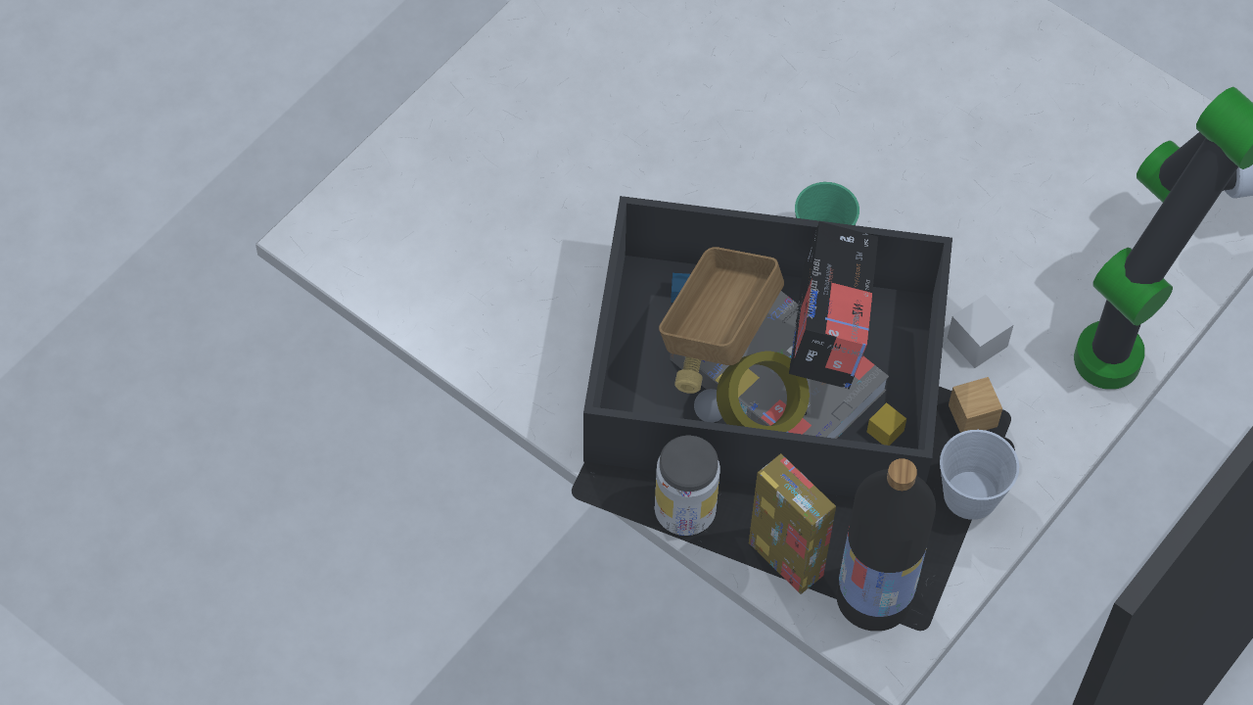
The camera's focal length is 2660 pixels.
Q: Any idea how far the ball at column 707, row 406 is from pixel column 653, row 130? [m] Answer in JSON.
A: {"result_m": 0.43}
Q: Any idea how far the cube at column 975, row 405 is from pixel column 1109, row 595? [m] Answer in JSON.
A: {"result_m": 1.03}
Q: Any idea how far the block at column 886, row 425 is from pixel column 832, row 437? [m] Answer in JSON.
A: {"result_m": 0.07}
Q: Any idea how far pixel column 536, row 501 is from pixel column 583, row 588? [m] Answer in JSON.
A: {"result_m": 0.17}
